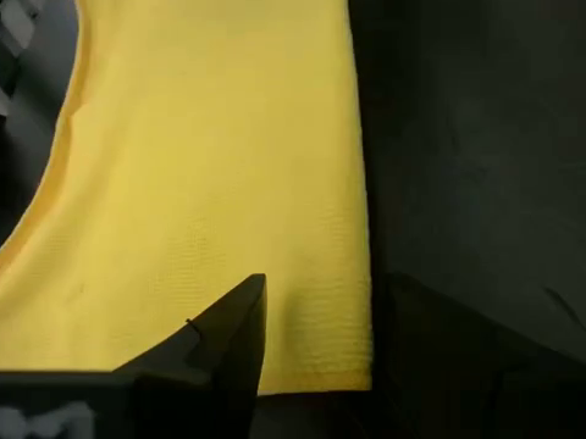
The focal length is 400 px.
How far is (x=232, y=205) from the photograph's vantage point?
14.3 centimetres

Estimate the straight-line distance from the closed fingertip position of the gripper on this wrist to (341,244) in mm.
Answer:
14

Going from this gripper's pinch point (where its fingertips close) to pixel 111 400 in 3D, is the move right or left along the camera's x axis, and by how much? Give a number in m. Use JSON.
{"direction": "left", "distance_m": 0.024}

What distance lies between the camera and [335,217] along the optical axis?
119 millimetres

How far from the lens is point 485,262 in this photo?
3.83 inches

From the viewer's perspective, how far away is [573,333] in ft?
0.275

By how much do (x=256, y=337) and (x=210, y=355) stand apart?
0.090 ft

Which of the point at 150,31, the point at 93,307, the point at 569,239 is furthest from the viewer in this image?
the point at 150,31

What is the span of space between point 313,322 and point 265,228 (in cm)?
3.7

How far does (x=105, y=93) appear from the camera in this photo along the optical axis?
9.05 inches

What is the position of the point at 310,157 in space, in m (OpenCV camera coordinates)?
(0.006, -0.020, 0.131)

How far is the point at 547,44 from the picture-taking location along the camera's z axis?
4.37 inches

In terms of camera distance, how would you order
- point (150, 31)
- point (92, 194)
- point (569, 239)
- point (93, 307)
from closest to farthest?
point (569, 239) → point (93, 307) → point (92, 194) → point (150, 31)

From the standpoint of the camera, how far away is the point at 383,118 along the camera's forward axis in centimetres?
12.9

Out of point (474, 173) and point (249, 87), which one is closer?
point (474, 173)

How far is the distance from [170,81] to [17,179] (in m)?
0.140

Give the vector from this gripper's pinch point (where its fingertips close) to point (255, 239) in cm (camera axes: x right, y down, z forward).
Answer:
(-2.1, -1.3, 2.3)

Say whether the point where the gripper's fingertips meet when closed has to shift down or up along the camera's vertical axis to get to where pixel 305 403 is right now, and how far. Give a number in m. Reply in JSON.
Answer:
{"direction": "down", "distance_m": 0.031}

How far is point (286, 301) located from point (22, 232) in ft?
0.553

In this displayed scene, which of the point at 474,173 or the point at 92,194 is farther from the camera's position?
the point at 92,194

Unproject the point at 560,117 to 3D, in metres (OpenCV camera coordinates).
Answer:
(0.068, -0.026, 0.102)

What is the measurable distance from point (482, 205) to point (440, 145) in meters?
0.023

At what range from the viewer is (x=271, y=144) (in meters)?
0.144

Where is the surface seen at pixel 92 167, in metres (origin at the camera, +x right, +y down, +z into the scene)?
(-0.106, -0.027, 0.206)

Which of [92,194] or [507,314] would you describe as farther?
[92,194]

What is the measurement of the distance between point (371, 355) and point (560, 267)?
0.048 meters

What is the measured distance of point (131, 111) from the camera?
207mm
